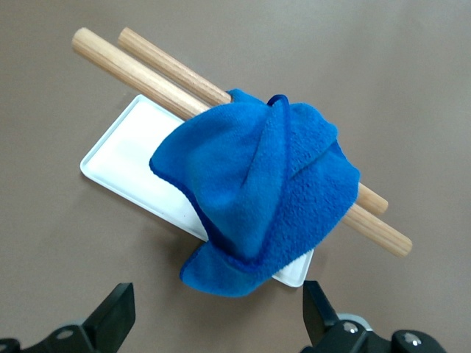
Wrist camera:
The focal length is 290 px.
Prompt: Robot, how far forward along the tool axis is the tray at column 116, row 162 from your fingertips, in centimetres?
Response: The tray at column 116, row 162 is 11.5 centimetres ahead.

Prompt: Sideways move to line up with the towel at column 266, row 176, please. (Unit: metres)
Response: Best guess: 0.024 metres to the right.

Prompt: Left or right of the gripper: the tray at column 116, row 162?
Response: My answer: left.

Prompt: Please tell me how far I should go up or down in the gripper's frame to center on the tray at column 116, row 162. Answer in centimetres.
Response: Shift 6.9 centimetres up.

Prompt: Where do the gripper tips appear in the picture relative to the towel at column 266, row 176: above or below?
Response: In the picture, the gripper tips are below the towel at column 266, row 176.

